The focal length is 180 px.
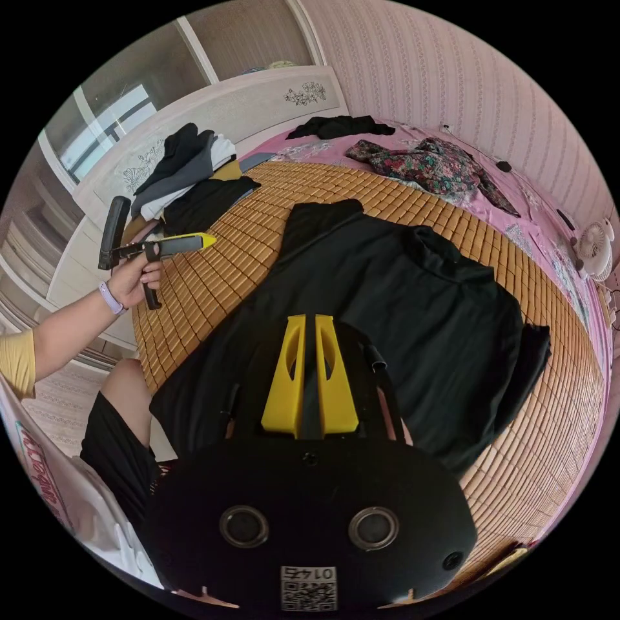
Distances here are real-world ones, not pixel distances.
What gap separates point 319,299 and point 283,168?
2.195ft

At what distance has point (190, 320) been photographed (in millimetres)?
366

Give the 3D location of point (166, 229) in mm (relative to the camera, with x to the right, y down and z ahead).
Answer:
(-506, -310, 481)

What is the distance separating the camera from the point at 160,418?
0.283 meters

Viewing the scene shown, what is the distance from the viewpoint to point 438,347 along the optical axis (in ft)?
0.792

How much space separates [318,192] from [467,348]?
53.8 cm

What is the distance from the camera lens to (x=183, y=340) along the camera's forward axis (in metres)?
0.348

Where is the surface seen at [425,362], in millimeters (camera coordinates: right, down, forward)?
(178, 70, 238)

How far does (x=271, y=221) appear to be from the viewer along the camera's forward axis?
444 millimetres

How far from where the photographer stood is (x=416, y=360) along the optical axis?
0.243 metres

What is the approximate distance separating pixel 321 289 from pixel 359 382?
257 millimetres

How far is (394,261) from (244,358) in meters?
0.327

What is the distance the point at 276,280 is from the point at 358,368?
0.963 ft

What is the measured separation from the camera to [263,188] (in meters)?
0.549

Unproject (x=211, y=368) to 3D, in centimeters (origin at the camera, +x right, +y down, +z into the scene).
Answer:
(-18.0, 9.5, 29.9)

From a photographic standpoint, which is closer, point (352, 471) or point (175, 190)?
point (352, 471)

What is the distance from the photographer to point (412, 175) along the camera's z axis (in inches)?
16.55

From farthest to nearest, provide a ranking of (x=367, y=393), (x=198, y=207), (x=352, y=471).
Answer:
(x=198, y=207), (x=367, y=393), (x=352, y=471)

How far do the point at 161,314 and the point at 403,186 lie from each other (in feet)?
2.611

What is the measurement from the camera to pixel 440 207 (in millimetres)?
361

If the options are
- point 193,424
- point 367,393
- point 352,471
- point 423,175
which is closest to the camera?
point 352,471

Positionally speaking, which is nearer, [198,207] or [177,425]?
[177,425]
